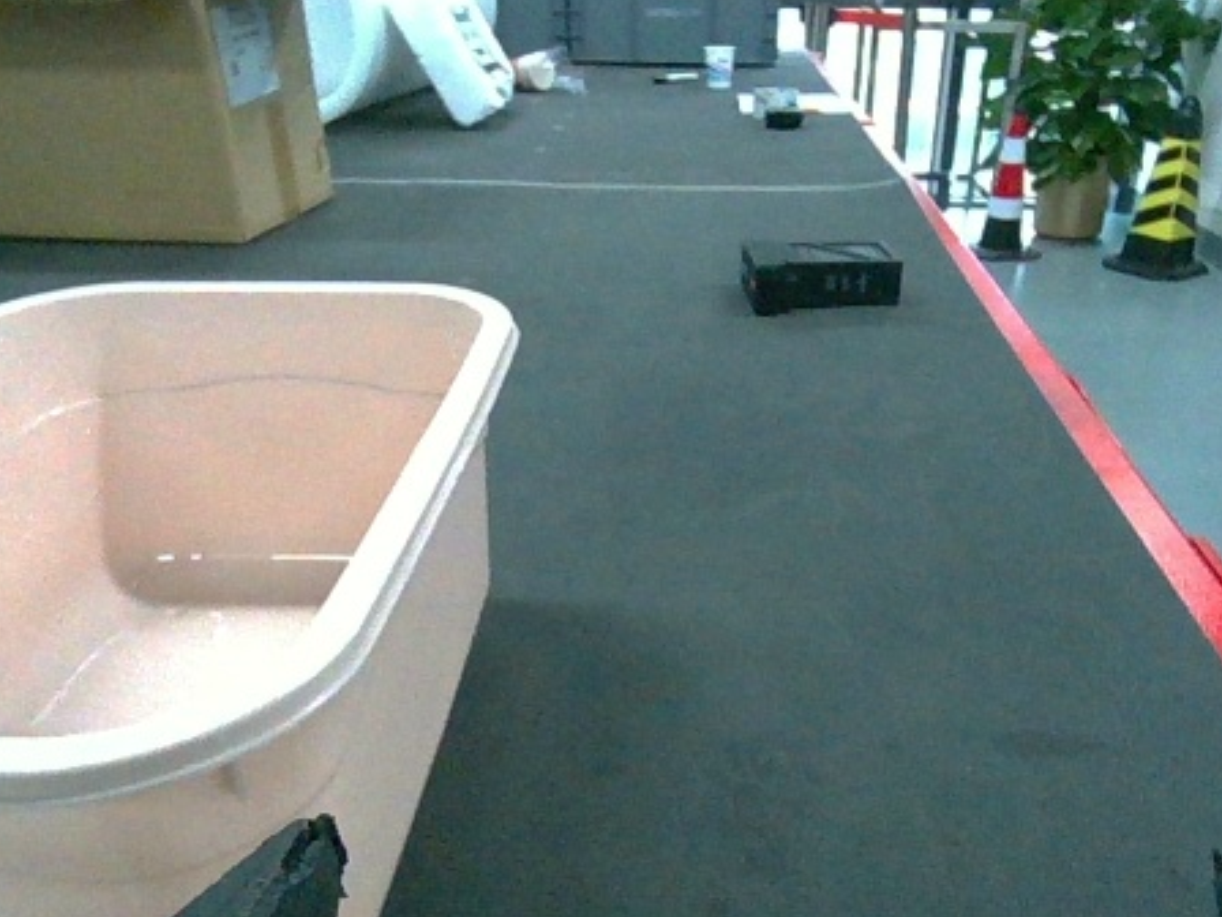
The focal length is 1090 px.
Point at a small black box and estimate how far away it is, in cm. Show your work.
Location: (784, 277)
Endpoints: (743, 278), (898, 278)
Apparent size = 898 - 743 = 155 px
True size: about 14.4 cm
Distance from the camera = focal length * true size / apparent size = 1090 * 14.4 / 155 = 101.3 cm
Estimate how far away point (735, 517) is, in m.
0.64
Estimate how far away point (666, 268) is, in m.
1.10
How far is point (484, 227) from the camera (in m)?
1.25
